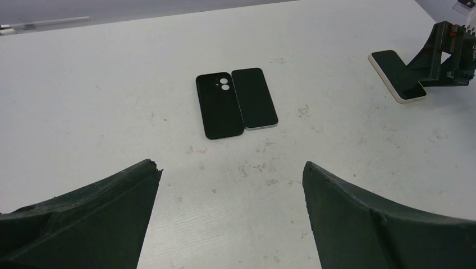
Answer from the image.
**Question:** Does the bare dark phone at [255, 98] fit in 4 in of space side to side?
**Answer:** Yes.

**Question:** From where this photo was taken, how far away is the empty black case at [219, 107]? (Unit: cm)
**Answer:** 48.5 cm.

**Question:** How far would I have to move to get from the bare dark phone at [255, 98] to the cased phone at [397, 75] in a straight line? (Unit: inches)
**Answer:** 13.3 in.

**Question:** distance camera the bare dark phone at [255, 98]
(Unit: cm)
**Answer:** 50.1 cm.

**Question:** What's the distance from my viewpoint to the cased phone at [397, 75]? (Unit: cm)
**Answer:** 54.9 cm.

